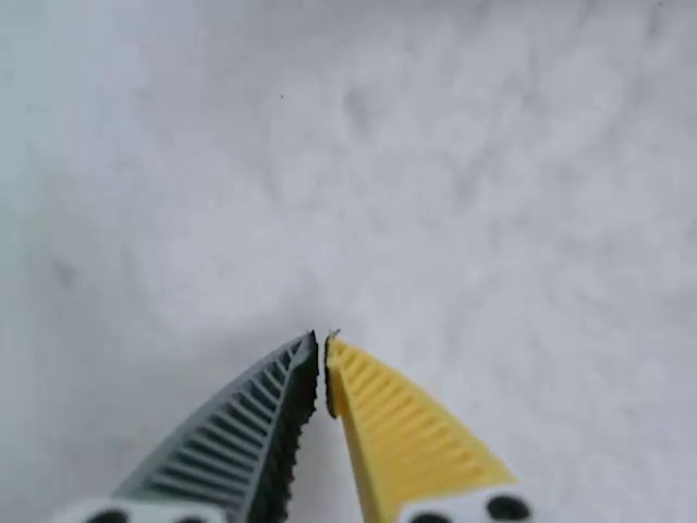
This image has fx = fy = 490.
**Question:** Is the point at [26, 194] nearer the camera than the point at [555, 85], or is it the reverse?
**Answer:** The point at [555, 85].

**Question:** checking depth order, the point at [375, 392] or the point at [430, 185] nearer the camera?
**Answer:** The point at [375, 392].

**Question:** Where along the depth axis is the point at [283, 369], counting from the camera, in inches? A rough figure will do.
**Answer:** 4 inches.

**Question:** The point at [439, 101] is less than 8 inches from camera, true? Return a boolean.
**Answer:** True

